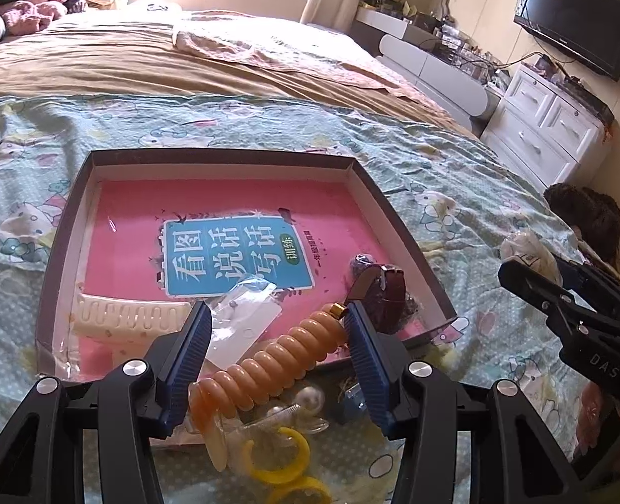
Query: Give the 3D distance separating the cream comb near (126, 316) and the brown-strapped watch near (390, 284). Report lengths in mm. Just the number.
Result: 162
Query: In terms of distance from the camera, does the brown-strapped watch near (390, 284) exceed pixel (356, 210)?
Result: Nope
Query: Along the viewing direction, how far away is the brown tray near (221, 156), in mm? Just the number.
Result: 300
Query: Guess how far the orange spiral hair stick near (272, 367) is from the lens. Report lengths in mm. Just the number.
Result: 111
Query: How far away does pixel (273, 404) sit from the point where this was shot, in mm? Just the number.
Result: 167
